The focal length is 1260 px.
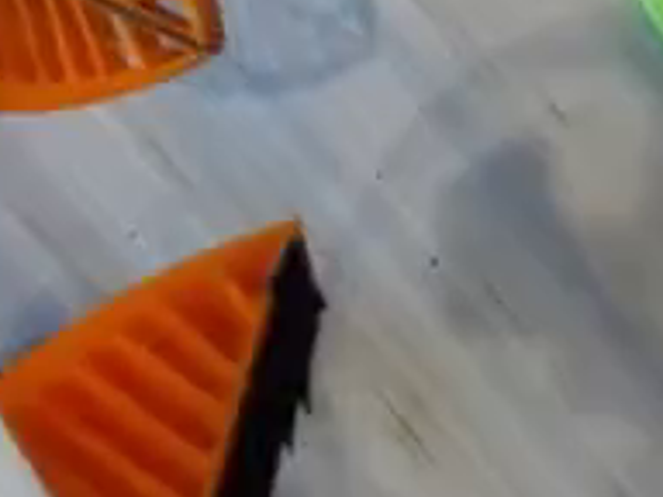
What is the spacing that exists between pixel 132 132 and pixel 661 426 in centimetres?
23.3

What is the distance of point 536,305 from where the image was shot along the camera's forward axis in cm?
48.5

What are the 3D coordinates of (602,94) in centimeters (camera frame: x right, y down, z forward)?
(10.2, -5.8, 46.9)

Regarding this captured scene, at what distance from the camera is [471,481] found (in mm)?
500

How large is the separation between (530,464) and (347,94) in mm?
161

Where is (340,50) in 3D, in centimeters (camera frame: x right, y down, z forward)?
(0.4, -7.5, 48.6)

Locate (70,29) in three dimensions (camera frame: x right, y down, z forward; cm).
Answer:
(-6.0, -5.2, 31.6)

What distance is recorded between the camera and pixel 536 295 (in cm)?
48.4

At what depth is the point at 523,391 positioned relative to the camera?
491 millimetres

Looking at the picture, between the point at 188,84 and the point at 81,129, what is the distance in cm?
4.5

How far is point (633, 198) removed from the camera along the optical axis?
1.548ft

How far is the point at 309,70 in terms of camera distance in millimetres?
490

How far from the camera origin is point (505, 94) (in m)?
0.477

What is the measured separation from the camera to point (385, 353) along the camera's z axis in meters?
0.500

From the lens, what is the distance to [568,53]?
47.0 cm
